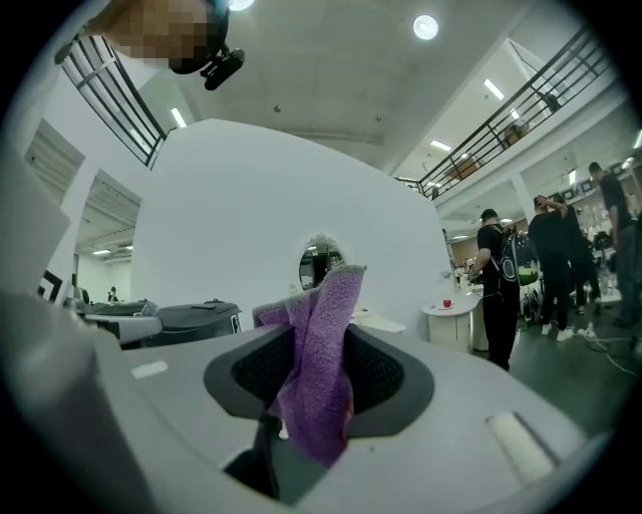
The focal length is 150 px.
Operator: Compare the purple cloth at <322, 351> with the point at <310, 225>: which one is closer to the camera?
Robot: the purple cloth at <322, 351>
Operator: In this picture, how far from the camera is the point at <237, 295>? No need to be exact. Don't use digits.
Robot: one hundred twenty-one centimetres
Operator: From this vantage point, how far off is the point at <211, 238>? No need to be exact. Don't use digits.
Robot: one hundred twenty-seven centimetres
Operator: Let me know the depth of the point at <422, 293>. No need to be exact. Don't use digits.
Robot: one hundred fifty-four centimetres
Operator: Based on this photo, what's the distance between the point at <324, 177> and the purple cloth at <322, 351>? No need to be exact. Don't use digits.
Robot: one hundred eighty-one centimetres
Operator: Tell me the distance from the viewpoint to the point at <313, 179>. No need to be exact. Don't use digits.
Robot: one hundred sixty-one centimetres
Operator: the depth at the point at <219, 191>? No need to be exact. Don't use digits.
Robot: one hundred thirty-eight centimetres
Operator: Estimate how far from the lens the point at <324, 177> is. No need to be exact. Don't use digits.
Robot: one hundred sixty-four centimetres
